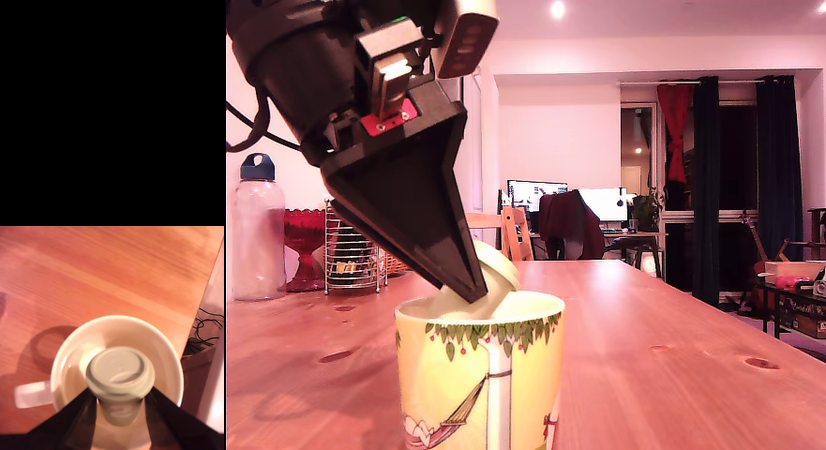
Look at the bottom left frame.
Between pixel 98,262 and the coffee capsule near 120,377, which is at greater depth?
Of pixel 98,262 and the coffee capsule near 120,377, the more remote from the camera is pixel 98,262.

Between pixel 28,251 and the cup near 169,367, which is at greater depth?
Of pixel 28,251 and the cup near 169,367, the more remote from the camera is pixel 28,251.

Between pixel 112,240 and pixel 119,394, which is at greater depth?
Of pixel 112,240 and pixel 119,394, the more remote from the camera is pixel 112,240.

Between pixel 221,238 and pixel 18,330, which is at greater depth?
Of pixel 221,238 and pixel 18,330, the more remote from the camera is pixel 221,238.

